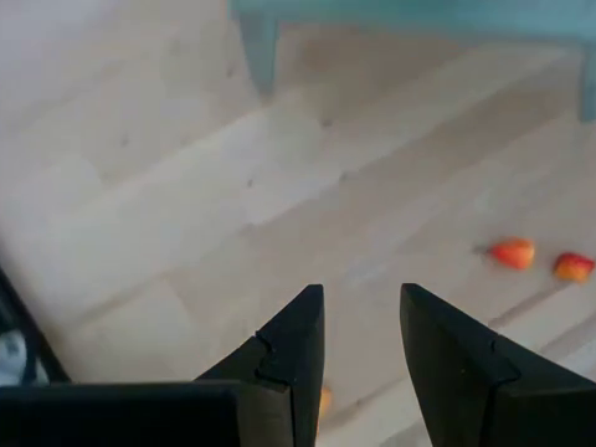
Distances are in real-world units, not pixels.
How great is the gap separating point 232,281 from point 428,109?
0.808 feet

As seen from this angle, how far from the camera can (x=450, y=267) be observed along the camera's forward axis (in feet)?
1.250

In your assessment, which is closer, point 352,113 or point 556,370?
point 556,370

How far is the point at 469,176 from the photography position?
38.1cm

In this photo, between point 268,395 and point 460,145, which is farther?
point 460,145

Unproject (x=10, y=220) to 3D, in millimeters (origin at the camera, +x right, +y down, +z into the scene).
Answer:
(-252, -3, 366)

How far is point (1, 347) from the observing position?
345mm

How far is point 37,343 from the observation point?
356 millimetres

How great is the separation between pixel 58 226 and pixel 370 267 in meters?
0.284

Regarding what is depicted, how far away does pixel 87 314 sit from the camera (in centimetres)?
36.9

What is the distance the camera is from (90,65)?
0.367 m

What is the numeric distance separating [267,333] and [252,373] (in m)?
0.015

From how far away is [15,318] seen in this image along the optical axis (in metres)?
0.352

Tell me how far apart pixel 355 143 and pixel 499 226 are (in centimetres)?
16.4

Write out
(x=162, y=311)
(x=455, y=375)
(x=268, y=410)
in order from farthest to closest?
(x=162, y=311)
(x=455, y=375)
(x=268, y=410)

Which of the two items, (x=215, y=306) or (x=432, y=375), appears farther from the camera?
(x=215, y=306)

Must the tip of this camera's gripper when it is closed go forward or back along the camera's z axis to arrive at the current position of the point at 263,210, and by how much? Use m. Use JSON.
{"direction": "forward", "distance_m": 0.265}

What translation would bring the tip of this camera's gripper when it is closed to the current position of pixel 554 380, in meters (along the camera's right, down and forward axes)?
(0.020, 0.003, -0.053)

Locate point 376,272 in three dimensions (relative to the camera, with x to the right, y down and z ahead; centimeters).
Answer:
(7.5, 4.7, 37.8)

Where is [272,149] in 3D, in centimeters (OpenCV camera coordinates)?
(-2.3, -6.8, 37.3)

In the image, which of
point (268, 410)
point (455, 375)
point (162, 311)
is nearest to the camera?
point (268, 410)

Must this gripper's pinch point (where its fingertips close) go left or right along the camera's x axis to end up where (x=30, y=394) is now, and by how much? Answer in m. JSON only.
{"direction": "left", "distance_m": 0.040}

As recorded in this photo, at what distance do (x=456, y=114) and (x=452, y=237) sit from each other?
0.119m

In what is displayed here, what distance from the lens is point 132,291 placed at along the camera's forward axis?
370mm

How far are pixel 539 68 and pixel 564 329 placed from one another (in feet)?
0.860

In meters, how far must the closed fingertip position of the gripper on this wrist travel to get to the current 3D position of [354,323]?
0.282

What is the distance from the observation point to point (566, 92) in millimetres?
383
